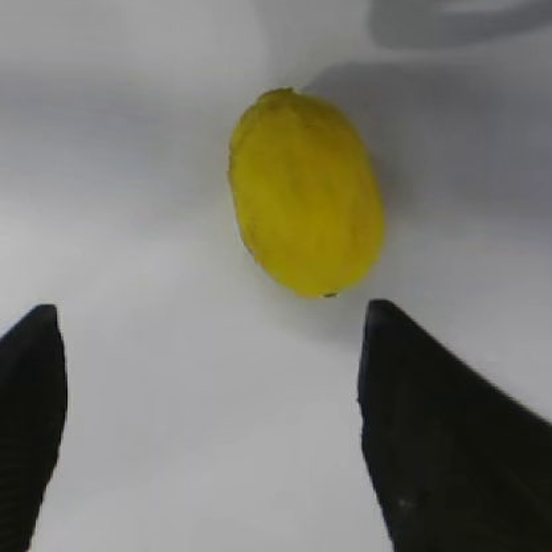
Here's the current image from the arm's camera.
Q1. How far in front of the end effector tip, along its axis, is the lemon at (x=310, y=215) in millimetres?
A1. 81 millimeters

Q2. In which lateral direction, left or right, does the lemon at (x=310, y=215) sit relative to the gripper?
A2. right

